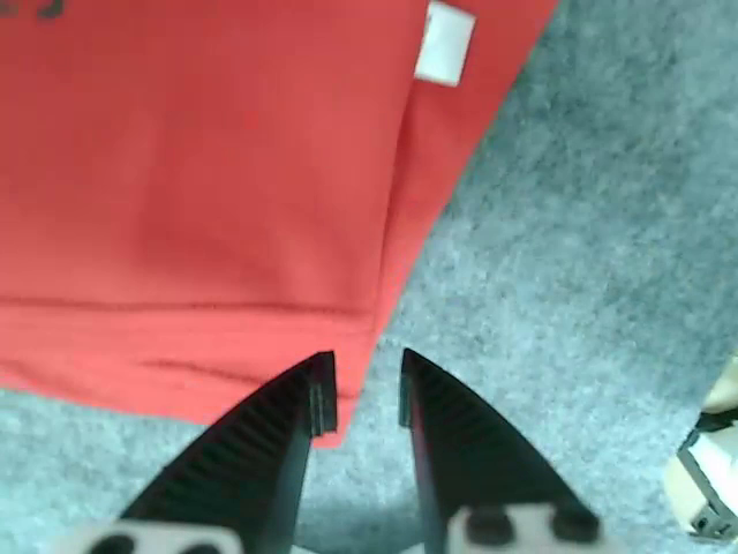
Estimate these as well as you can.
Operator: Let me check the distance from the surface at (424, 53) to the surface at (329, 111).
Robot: 27 mm.
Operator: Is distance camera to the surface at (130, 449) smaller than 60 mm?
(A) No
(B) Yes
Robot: A
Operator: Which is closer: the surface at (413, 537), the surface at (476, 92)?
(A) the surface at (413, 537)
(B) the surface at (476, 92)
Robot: B
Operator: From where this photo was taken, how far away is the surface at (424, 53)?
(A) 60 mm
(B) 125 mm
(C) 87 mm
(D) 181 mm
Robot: B
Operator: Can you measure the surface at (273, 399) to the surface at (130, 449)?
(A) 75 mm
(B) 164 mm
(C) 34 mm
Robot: A
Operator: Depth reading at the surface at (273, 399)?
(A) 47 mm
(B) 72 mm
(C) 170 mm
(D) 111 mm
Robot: D
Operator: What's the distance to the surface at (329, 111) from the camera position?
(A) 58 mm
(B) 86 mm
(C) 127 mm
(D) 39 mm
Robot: C
